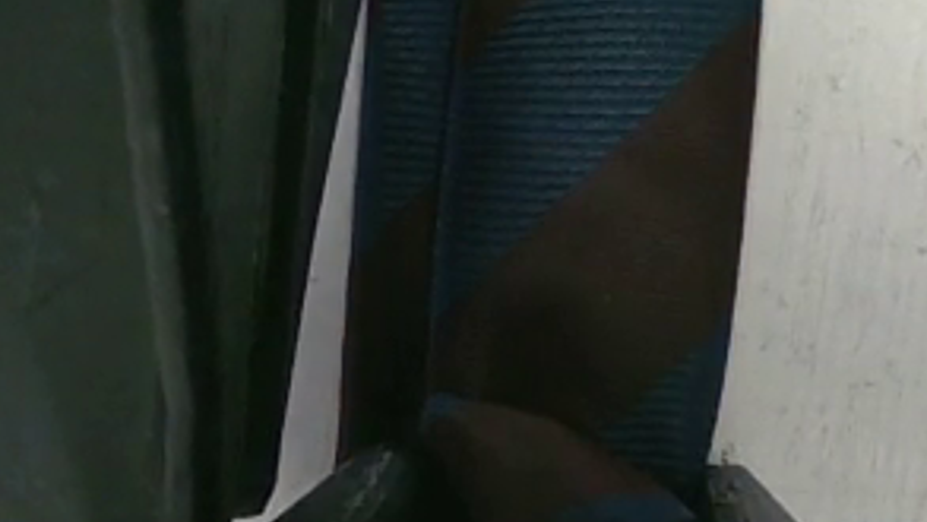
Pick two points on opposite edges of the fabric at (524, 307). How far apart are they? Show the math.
Physical size ≈ 4.3 cm
Edge pixels: (348, 294), (727, 323)
Size in pixels = √((727 - 348)² + (323 - 294)²) = 380 px
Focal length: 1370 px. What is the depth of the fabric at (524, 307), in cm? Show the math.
Depth = focal length · physical size / size in pixels = 1370 · 4.3 / 380 = 15.5 cm
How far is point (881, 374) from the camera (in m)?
0.156
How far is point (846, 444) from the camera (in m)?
0.155
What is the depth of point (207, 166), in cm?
7.7
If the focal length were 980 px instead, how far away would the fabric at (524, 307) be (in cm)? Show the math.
Depth = focal length · physical size / size in pixels = 980 · 4.3 / 380 = 11.1 cm
